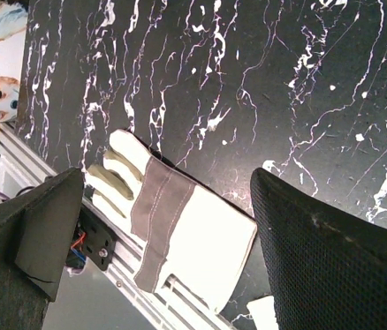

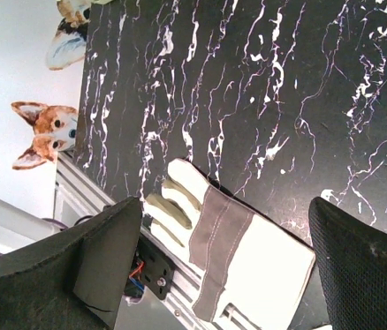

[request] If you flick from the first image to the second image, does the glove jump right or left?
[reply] Right
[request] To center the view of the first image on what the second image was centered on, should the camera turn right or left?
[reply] Left
